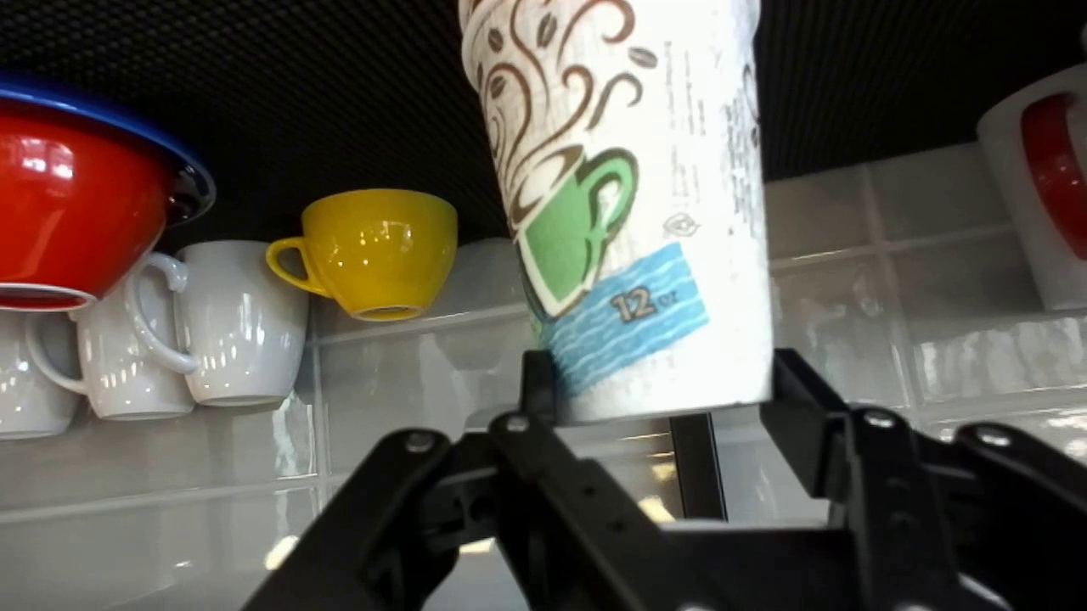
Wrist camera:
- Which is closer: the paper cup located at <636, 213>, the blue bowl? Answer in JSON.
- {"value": "paper cup"}
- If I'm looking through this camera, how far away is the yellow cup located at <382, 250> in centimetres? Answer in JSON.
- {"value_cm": 35.0}
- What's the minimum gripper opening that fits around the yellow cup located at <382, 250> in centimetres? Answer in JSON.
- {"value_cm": 8.9}
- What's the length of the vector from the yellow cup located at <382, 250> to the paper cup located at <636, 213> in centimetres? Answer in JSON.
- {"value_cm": 23.8}
